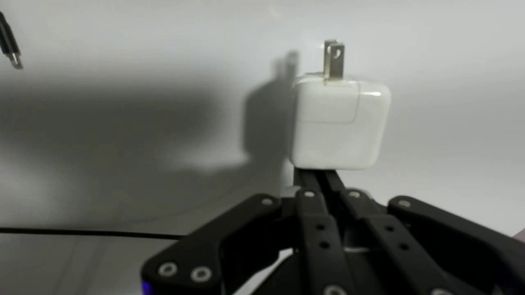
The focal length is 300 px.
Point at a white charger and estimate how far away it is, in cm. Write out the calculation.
Position in the image: (341, 105)
Edges: (292, 102), (388, 110)
Apparent size = √((388 − 292)² + (110 − 102)²) = 96 px
Real size ≈ 4.4 cm
Distance = focal length × real size / apparent size = 300 × 4.4 / 96 = 13.8 cm
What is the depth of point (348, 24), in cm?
17.0
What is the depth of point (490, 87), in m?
0.200
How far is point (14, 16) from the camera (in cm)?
15.3
